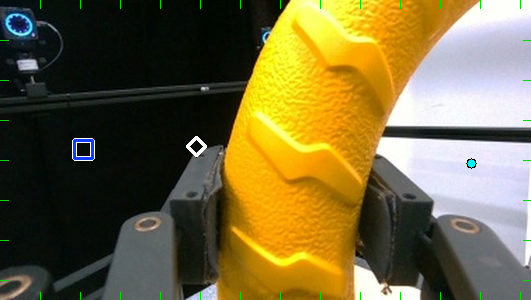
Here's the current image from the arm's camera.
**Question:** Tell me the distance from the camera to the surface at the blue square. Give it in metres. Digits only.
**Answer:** 0.92

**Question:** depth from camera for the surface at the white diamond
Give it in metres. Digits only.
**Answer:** 1.20

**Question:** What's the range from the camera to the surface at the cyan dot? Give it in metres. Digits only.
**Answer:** 1.48

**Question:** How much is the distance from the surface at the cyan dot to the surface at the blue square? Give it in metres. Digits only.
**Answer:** 1.65

